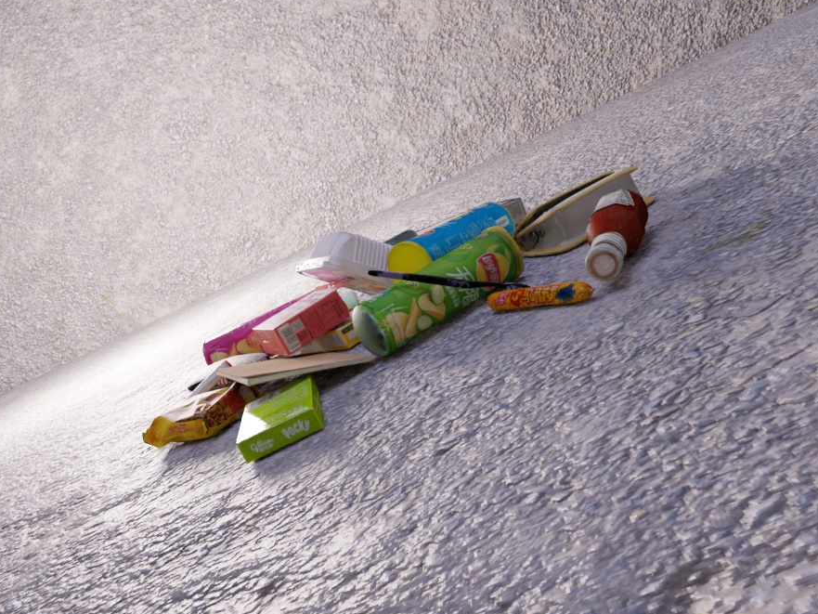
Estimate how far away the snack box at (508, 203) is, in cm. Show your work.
Opposite edges: (417, 230), (522, 221)
Actual span across the line of sight: about 18.0 cm
Span in pixels = sqrt((522 - 417)^2 + (230 - 221)^2) = 105 px
Focal length: about 850 px
Distance from the camera = focal length * actual span / span in pixels = 850 * 18.0 / 105 = 145.7 cm
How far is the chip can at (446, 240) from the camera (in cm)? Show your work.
Opposite edges: (386, 264), (522, 208)
Actual span across the line of sight: about 19.7 cm
Span in pixels = sqrt((522 - 386)^2 + (264 - 208)^2) = 147 px
Distance from the camera = focal length * actual span / span in pixels = 850 * 19.7 / 147 = 113.9 cm
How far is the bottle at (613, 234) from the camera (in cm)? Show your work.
Opposite edges: (632, 190), (595, 278)
Actual span across the line of sight: about 9.9 cm
Span in pixels = sqrt((632 - 595)^2 + (278 - 190)^2) = 95 px
Distance from the camera = focal length * actual span / span in pixels = 850 * 9.9 / 95 = 88.6 cm
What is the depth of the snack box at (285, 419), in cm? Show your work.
Opposite edges: (236, 439), (320, 400)
Actual span across the line of sight: about 9.8 cm
Span in pixels = sqrt((320 - 236)^2 + (439 - 400)^2) = 93 px
Distance from the camera = focal length * actual span / span in pixels = 850 * 9.8 / 93 = 89.6 cm
